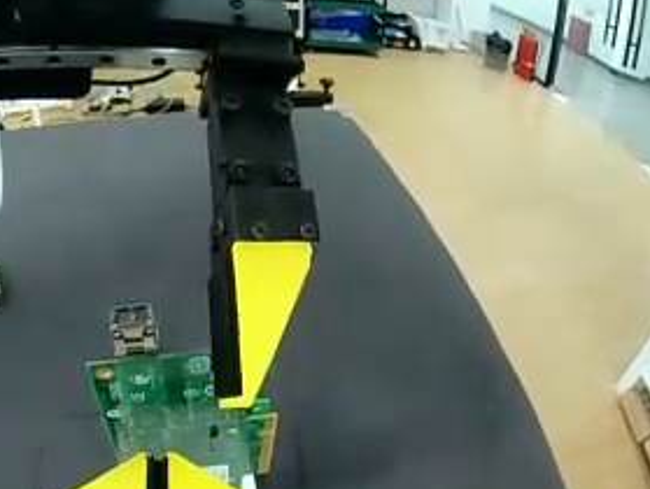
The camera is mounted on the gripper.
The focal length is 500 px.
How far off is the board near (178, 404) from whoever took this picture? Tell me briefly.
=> The depth is 16.6 centimetres.
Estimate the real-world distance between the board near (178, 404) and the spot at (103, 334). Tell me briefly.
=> Roughly 20.5 centimetres.
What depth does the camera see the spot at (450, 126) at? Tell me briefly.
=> 264.3 centimetres, roughly.
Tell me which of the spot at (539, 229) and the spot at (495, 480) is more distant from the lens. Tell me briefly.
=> It's the spot at (539, 229).
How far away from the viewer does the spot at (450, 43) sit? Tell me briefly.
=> The spot at (450, 43) sits about 417.4 centimetres away.
